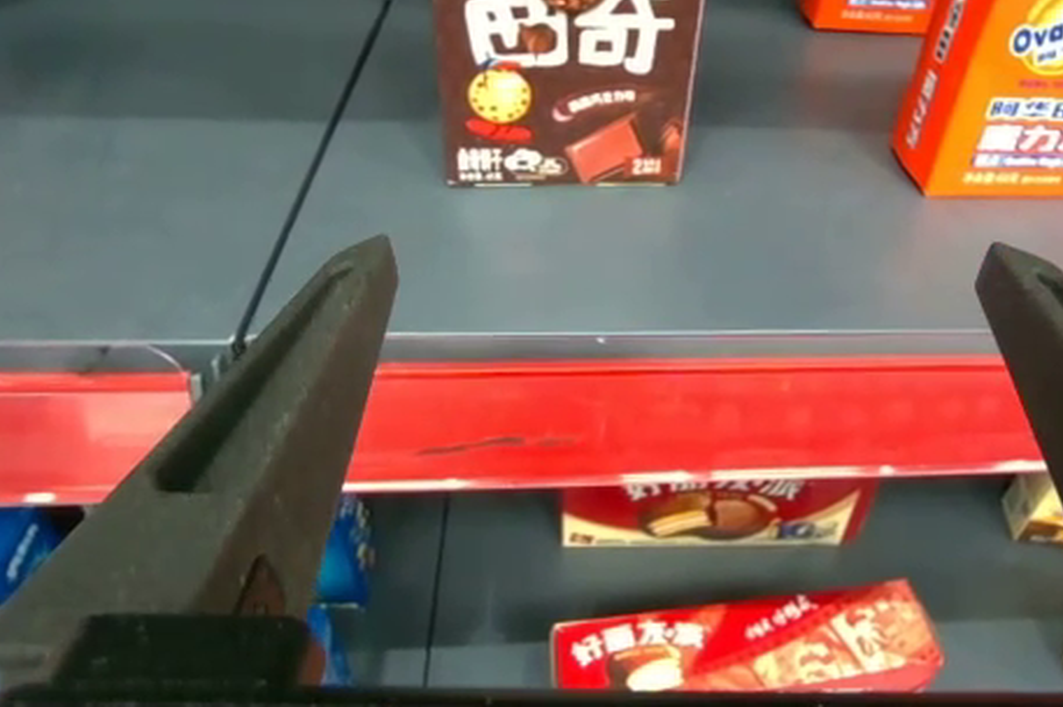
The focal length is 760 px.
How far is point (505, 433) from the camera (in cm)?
23.8
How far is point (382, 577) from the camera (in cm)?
62.1
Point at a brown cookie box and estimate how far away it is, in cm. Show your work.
Pixel: (573, 22)
Endpoints: (436, 27), (698, 27)
Apparent size = 698 - 436 = 262 px
Actual size ~ 9.4 cm
Depth = focal length * actual size / apparent size = 760 * 9.4 / 262 = 27.3 cm
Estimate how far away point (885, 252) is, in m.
0.284
